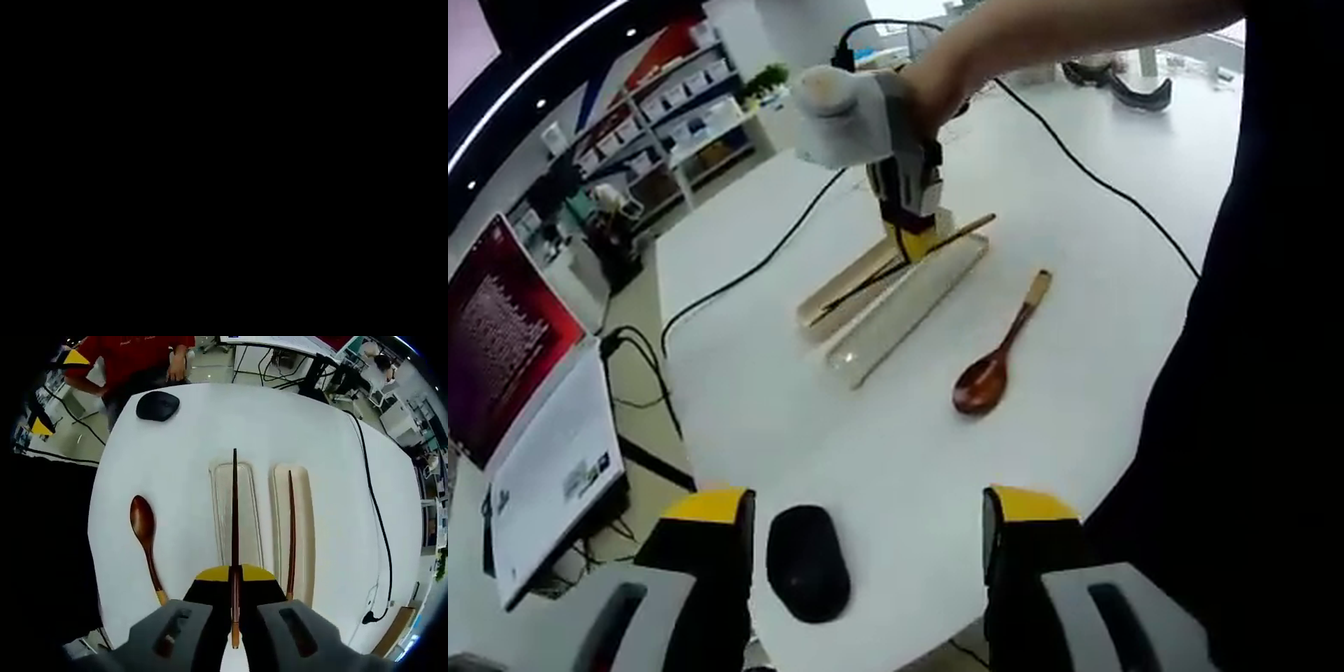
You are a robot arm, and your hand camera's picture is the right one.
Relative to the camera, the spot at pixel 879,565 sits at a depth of 23.5 centimeters.
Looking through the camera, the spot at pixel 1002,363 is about 30.4 centimeters away.
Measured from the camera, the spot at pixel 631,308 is 260.5 centimeters away.
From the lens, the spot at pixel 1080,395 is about 27.1 centimeters away.
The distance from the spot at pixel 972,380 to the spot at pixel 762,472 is 21.7 centimeters.
